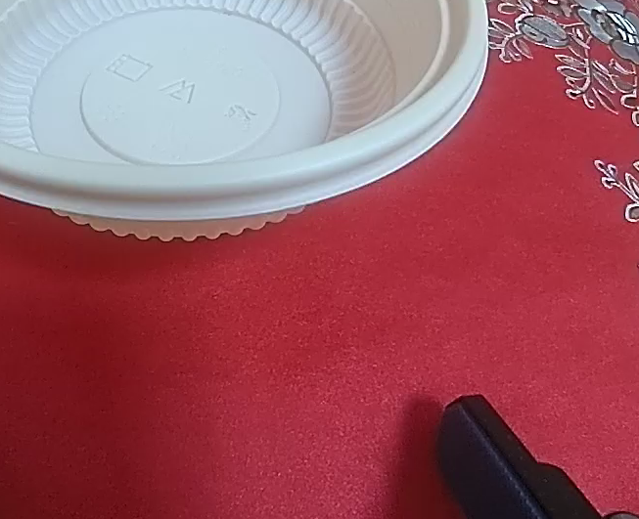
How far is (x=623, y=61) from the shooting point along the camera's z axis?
22.4 centimetres

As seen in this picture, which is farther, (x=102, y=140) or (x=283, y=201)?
(x=102, y=140)

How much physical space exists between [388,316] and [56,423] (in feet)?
0.246

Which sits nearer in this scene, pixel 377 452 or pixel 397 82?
pixel 377 452

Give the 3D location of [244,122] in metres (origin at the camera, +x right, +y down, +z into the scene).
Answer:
(-0.020, -0.037, 0.158)

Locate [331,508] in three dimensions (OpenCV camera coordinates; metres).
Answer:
(0.004, 0.048, 0.110)

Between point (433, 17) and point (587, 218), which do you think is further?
point (587, 218)

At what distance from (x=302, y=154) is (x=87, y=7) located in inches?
4.66

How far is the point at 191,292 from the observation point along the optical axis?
0.426 ft

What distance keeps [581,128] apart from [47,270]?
0.560 ft

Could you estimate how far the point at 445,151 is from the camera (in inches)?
6.67

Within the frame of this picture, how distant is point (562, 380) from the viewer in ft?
0.443

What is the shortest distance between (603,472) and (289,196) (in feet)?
0.321

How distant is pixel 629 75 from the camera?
0.716 ft

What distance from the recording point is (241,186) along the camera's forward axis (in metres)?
0.089

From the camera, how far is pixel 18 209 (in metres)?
0.132

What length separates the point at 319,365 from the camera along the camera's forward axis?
12.6cm
